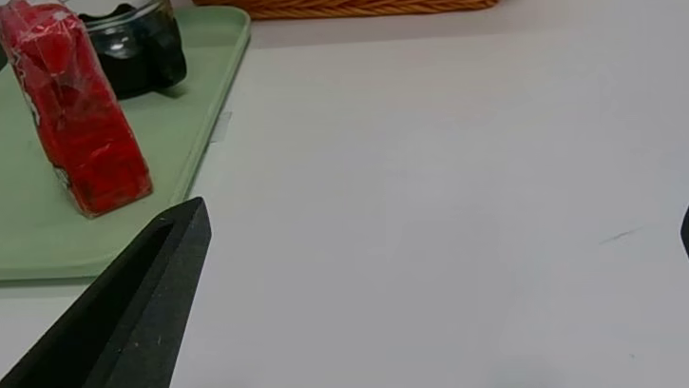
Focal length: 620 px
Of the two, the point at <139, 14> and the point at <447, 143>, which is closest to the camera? The point at <447, 143>
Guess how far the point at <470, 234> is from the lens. 25.3 centimeters
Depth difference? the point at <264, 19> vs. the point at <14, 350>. 24.6 centimeters
